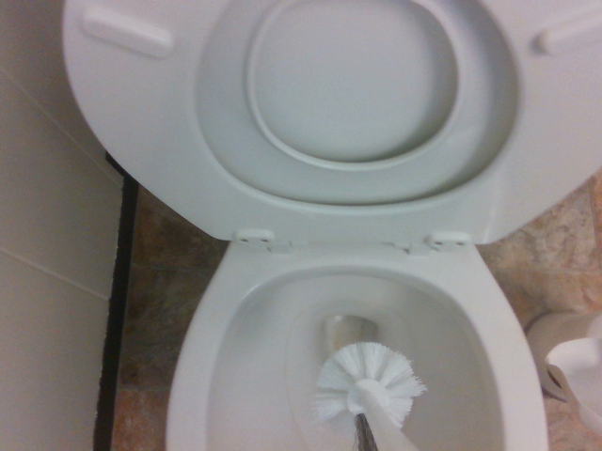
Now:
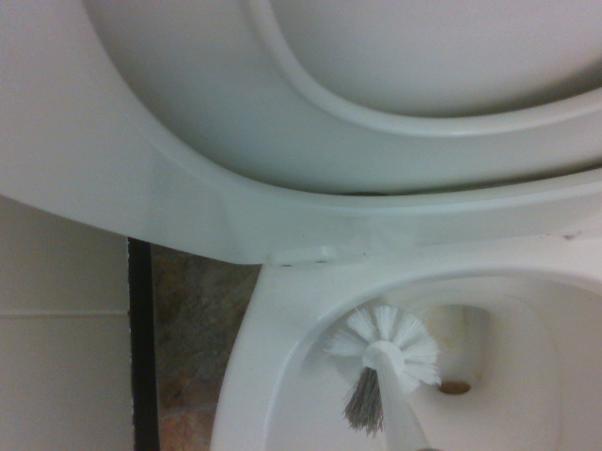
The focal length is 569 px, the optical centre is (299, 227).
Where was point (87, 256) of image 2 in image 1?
[91, 249]
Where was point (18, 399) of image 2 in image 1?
[36, 331]
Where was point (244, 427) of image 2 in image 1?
[199, 347]
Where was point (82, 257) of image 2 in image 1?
[88, 249]
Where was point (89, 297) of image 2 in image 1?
[87, 278]
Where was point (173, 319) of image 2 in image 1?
[139, 316]
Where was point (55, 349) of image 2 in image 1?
[62, 306]
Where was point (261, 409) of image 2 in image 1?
[212, 337]
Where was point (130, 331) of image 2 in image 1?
[108, 314]
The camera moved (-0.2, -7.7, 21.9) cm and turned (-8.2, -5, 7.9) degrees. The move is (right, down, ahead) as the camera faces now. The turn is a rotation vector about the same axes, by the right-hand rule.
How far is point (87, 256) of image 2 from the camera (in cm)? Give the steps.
Match in image 1: (91, 249)
Lens distortion: small
Without the rotation = (91, 249) rotated by (8.2, 5, -7.9) degrees = (145, 192)
Disparity in y = 192 - 256 = -64 px
Pixels from centre = 192 - 227 = -35 px
Depth = (focal length * move down - pixels from centre * move ahead) / disparity = (569 * (-7.7) - (-35) * 21.9) / (-64) = (-4381.3 - (-766.5)) / (-64) = -3614.8 / (-64) = 56.5 cm
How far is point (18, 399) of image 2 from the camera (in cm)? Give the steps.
Match in image 1: (36, 331)
Lens distortion: small
Without the rotation = (36, 331) rotated by (8.2, 5, -7.9) degrees = (109, 276)
Disparity in y = 276 - 399 = -123 px
Pixels from centre = 276 - 227 = 49 px
Depth = (focal length * move down - pixels from centre * move ahead) / disparity = (569 * (-7.7) - 49 * 21.9) / (-123) = (-4381.3 - 1073.1) / (-123) = -5454.4 / (-123) = 44.3 cm
